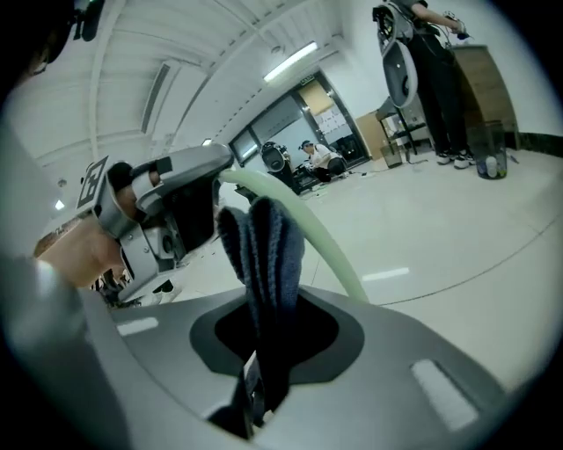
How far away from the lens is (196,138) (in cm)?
300.7

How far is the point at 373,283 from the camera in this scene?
12.16 inches

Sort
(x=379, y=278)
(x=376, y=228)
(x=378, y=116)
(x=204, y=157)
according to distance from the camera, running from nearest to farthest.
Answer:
(x=204, y=157) < (x=379, y=278) < (x=376, y=228) < (x=378, y=116)

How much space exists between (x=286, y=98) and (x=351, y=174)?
2.680m

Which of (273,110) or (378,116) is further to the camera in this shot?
(273,110)

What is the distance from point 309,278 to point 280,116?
13.046ft

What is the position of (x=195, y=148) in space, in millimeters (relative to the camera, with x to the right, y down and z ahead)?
(-88, -73, 111)

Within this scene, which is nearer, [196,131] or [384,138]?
[384,138]

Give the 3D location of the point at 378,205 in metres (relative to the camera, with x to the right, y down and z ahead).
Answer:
(0.569, -0.092, 0.687)

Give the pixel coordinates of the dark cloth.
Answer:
[261, 256]

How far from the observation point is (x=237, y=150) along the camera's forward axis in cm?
403.0

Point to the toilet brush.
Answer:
(327, 248)

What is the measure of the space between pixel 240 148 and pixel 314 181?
2.644 metres

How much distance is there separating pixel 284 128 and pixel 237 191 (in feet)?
6.884

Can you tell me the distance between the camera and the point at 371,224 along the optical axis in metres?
0.565

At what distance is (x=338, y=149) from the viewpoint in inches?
112.83

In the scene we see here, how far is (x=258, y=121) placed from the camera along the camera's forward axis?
3346mm

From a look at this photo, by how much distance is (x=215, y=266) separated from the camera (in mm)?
1244

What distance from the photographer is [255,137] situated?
358.6 cm
